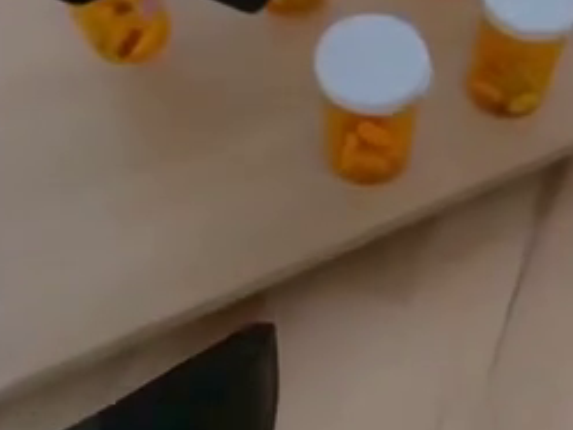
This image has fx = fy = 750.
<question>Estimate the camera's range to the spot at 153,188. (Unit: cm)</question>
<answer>35 cm.</answer>
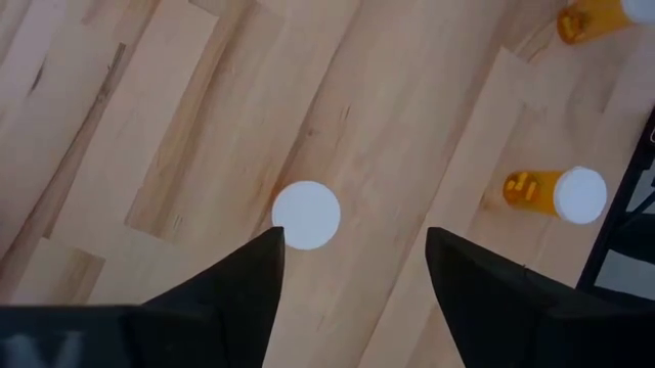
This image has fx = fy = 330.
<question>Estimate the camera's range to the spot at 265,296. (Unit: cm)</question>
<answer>8 cm.</answer>
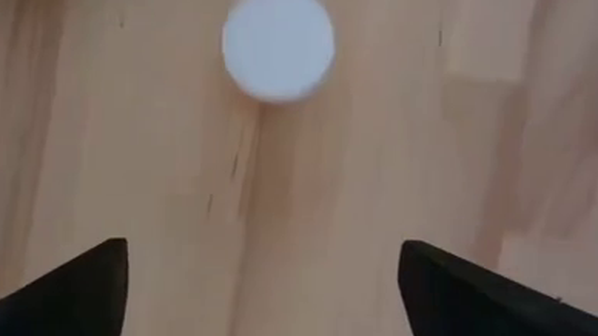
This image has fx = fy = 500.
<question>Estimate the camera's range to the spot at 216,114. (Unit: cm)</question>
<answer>26 cm.</answer>
